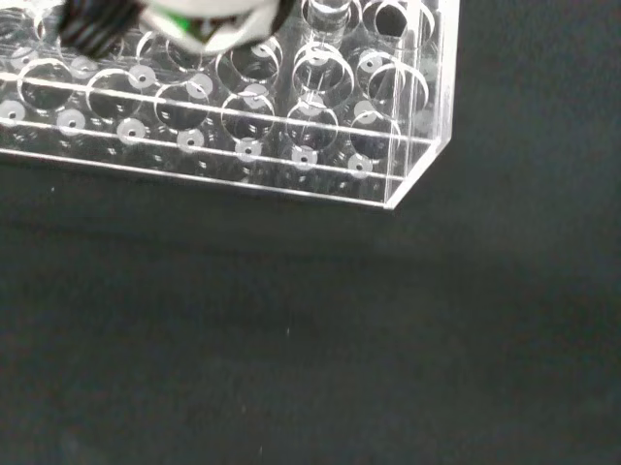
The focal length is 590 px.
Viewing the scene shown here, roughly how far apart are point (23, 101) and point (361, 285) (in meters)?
0.159

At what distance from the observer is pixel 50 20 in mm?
252

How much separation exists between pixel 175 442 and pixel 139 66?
15.4cm

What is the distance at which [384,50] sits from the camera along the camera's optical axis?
0.264 m

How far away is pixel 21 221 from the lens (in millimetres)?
237

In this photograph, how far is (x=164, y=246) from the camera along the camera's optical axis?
24.1cm

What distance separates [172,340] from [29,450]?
0.205 feet

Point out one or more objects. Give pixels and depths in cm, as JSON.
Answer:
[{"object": "black cloth", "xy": [291, 338], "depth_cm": 23.8}]

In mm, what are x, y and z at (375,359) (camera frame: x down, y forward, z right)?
(51, 240, 25)

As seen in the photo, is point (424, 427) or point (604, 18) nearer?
point (424, 427)

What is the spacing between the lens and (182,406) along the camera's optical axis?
227mm

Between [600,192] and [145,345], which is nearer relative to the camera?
[145,345]

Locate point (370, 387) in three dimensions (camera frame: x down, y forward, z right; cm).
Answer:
(6.2, 23.8, 2.3)

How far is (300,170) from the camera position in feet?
0.836

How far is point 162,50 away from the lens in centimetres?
25.5

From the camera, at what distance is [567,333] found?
0.830ft

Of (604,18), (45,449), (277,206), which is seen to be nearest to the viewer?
(45,449)

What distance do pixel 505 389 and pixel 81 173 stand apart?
0.195m
